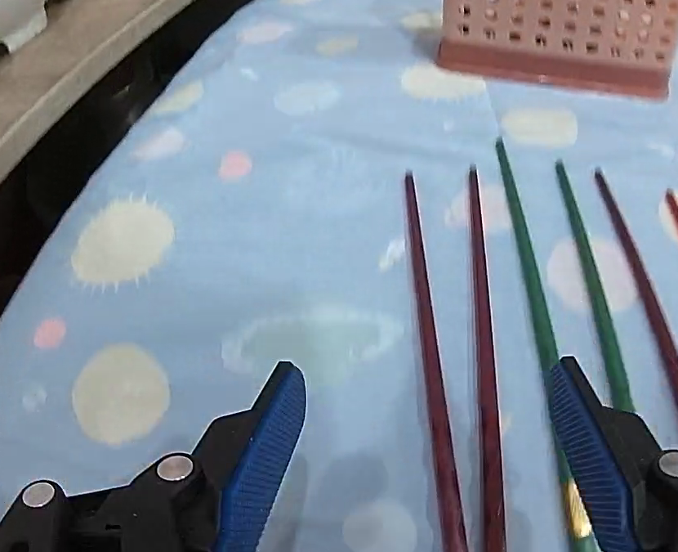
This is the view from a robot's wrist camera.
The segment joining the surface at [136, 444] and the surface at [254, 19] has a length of 16 inches.
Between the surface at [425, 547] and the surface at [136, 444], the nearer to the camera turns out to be the surface at [425, 547].
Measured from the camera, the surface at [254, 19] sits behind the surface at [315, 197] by 7 inches.
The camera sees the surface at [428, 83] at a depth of 13 inches.
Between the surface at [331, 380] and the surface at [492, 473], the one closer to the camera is the surface at [492, 473].
